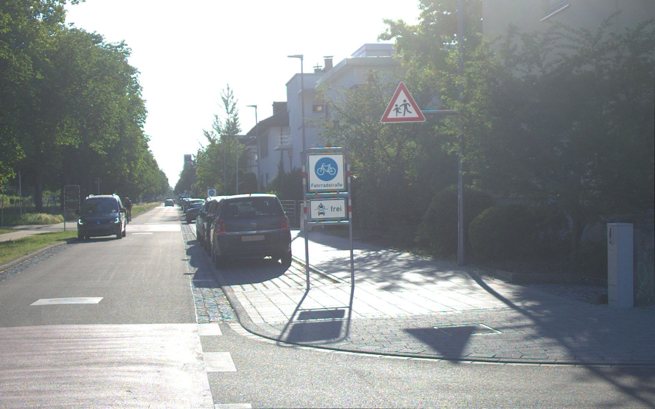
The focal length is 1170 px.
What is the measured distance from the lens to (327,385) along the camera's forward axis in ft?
31.3

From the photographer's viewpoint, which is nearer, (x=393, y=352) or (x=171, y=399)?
(x=171, y=399)

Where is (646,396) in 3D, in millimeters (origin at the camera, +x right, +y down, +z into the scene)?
(2399, 1453, 8717)

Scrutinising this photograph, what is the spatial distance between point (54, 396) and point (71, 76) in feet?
156

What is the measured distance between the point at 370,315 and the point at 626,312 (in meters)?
3.22

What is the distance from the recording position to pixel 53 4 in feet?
169

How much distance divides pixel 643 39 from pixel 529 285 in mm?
5451

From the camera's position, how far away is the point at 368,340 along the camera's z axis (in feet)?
40.1

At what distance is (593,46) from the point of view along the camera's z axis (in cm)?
2369

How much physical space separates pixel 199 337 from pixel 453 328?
9.31 ft

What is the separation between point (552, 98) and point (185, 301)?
23.1 ft

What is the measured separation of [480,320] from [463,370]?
10.8 feet

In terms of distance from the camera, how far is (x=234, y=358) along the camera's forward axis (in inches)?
441

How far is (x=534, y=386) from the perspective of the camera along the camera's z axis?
30.3 ft

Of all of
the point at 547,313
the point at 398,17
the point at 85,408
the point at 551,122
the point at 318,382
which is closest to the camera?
the point at 85,408

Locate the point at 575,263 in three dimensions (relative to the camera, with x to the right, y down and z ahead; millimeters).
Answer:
(4229, 1057, 19780)

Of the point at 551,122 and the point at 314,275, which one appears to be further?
the point at 314,275

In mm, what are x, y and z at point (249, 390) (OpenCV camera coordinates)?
(-595, 1475, 9139)

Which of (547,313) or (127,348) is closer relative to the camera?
(127,348)

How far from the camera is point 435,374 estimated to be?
10.1m

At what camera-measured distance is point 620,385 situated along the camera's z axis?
935 cm

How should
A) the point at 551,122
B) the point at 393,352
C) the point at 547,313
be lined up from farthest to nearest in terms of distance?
the point at 551,122 > the point at 547,313 > the point at 393,352

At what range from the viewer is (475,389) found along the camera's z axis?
9.27 meters
